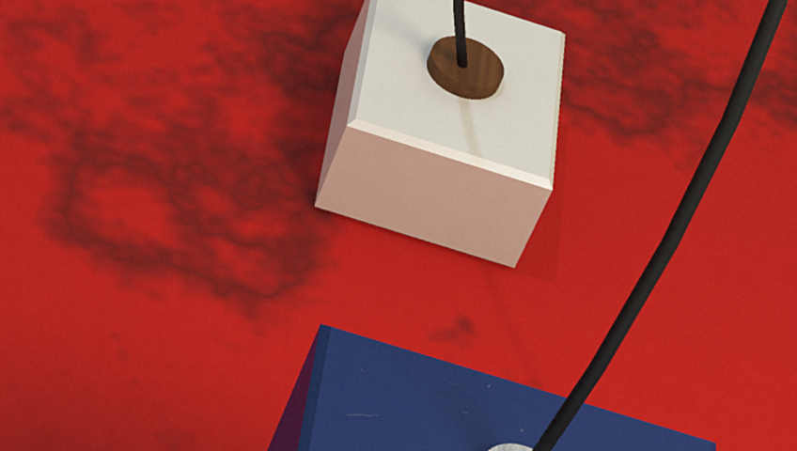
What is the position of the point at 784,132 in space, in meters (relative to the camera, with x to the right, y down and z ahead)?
(0.136, -0.033, 0.849)

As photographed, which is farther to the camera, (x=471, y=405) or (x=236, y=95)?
(x=236, y=95)

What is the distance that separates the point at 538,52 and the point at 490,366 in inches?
4.44

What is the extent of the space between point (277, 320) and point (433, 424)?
0.684 feet

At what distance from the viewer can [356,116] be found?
2.364ft

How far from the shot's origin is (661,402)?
730 mm

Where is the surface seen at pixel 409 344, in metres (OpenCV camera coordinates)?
(0.003, 0.035, 0.714)

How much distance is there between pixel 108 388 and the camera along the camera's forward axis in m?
0.665

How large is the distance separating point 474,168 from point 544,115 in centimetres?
3.7

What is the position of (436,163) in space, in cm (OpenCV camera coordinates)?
(1.1, -1.9, 72.5)

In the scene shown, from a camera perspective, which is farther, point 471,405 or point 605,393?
point 605,393

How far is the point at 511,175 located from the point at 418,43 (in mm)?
58

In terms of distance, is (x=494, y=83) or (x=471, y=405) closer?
(x=471, y=405)

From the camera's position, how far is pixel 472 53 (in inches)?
29.60

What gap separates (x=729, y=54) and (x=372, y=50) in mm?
180

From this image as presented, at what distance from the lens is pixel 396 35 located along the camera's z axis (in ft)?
2.476

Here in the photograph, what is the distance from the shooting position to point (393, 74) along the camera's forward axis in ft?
2.428

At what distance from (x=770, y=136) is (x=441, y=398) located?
1.198 feet

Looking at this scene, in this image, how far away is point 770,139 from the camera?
84.3cm

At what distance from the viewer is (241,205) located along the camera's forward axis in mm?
734

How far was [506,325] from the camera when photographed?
2.404ft
